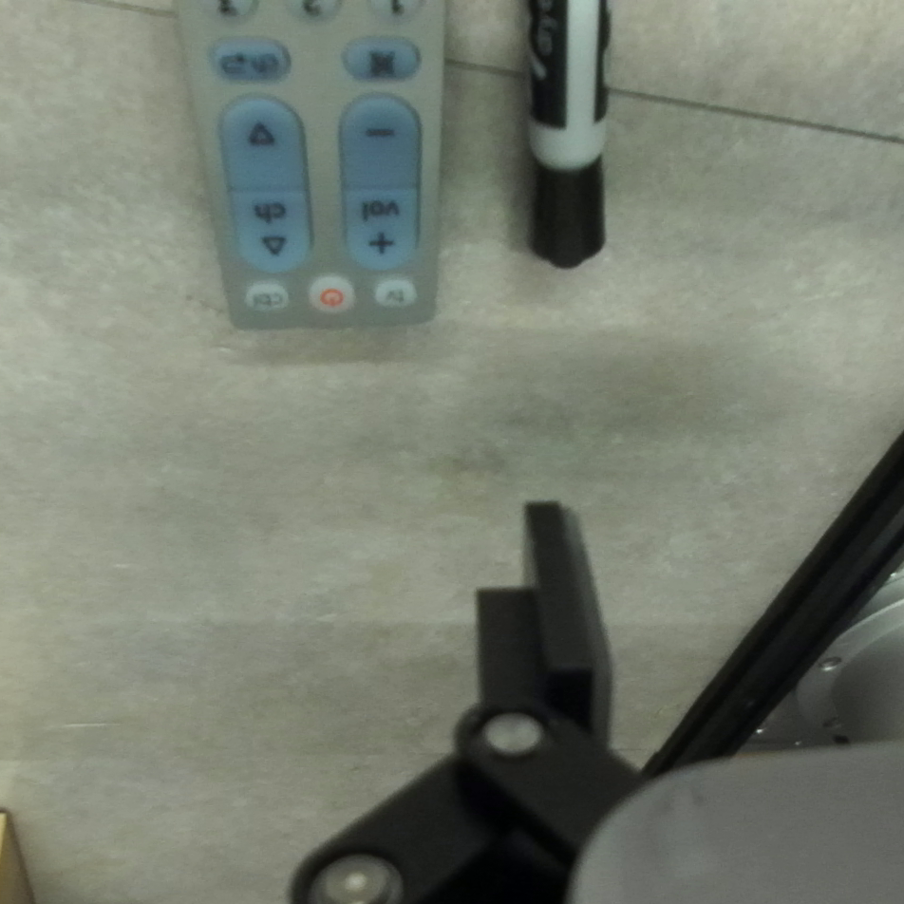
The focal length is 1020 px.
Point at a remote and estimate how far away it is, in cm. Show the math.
Location: (318, 189)
Edge pixels: (204, 164), (440, 164)
Size in the image = 440 − 204 = 236 px
True size ≈ 4.6 cm
Depth = focal length × true size / size in the image = 1020 × 4.6 / 236 = 19.9 cm
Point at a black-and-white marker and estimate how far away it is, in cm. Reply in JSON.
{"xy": [568, 144], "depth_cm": 21.1}
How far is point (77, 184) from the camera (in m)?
0.222
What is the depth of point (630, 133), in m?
0.229
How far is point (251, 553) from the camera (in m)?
0.327
